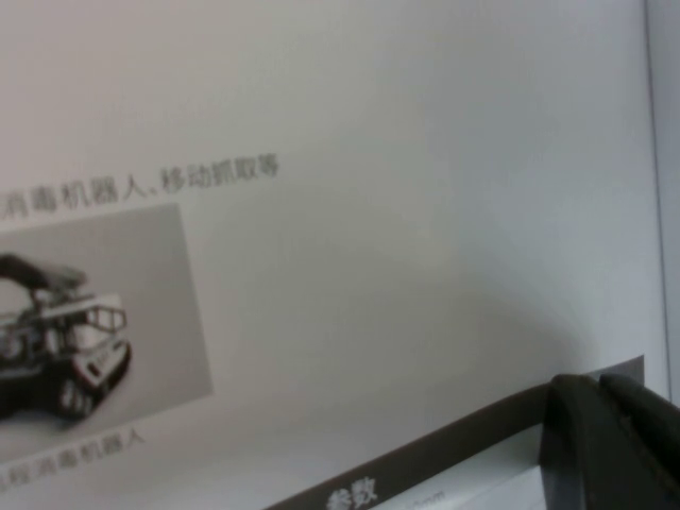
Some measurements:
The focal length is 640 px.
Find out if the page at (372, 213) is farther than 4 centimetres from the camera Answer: yes
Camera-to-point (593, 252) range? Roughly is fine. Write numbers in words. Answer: twelve centimetres
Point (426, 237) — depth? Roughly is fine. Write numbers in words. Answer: ten centimetres
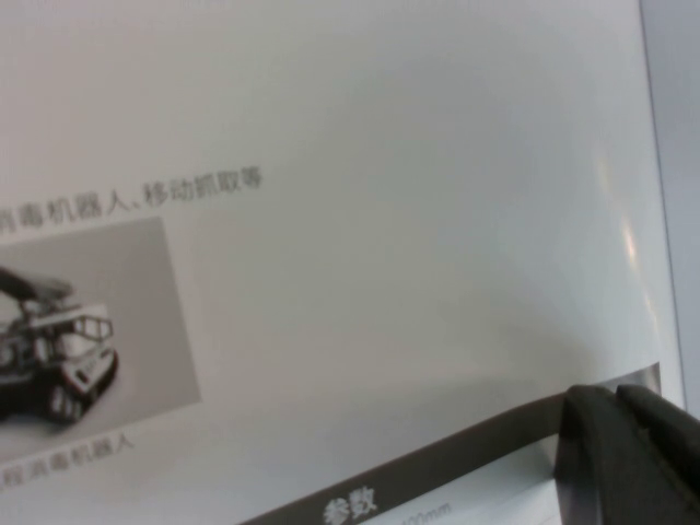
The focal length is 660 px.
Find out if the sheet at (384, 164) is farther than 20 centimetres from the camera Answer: no
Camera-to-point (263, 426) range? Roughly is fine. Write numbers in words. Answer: ten centimetres
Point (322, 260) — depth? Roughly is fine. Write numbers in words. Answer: eleven centimetres
